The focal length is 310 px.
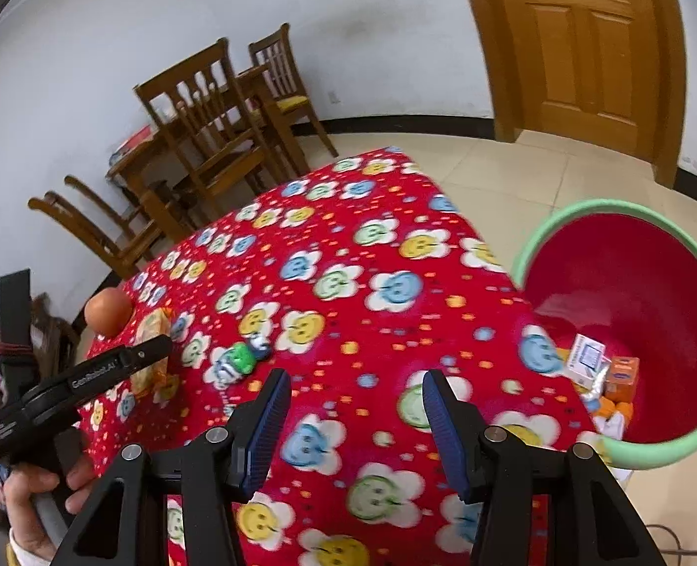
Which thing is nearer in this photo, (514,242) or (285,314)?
(285,314)

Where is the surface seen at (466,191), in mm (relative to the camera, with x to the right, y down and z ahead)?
(486, -385, 1172)

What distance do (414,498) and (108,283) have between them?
8.809 ft

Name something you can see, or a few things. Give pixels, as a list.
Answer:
- green-rimmed red bin (664, 453)

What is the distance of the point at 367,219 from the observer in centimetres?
28.2

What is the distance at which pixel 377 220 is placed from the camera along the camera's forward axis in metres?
0.277

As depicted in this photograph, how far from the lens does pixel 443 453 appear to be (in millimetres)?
80

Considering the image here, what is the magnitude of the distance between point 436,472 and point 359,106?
6.935ft

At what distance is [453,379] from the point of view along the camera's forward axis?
6.12 inches

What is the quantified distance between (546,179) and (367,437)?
1.339 m

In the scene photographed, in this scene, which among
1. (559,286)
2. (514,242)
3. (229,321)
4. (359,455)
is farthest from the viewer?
(514,242)

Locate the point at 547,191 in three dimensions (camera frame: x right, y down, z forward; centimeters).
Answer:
(79.6, -38.0, 100.8)

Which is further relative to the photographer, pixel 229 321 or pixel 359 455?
pixel 229 321

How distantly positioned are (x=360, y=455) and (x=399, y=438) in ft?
0.075

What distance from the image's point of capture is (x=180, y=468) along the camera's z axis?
6.2 centimetres

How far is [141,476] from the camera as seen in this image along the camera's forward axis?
52 mm

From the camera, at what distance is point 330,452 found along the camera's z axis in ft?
0.498

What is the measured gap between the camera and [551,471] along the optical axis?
0.185ft
